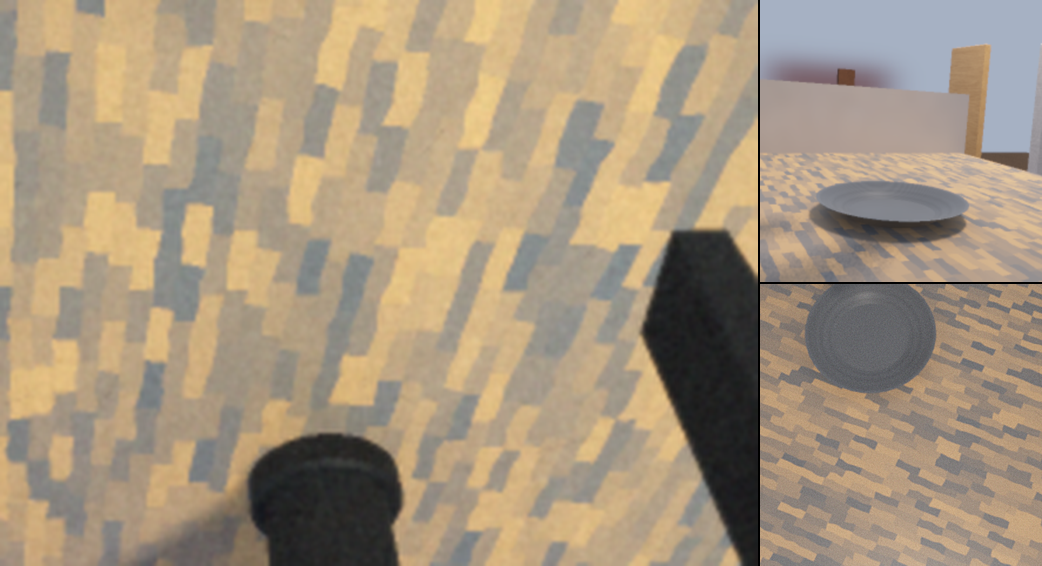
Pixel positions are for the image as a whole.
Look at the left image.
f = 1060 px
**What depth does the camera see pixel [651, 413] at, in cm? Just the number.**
65.1

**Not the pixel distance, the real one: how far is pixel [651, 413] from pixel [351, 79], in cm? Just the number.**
29.7

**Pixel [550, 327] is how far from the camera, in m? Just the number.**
0.589

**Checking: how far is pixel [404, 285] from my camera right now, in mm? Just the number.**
553

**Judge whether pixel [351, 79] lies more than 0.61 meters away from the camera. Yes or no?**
no

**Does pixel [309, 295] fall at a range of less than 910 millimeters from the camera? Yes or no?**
yes

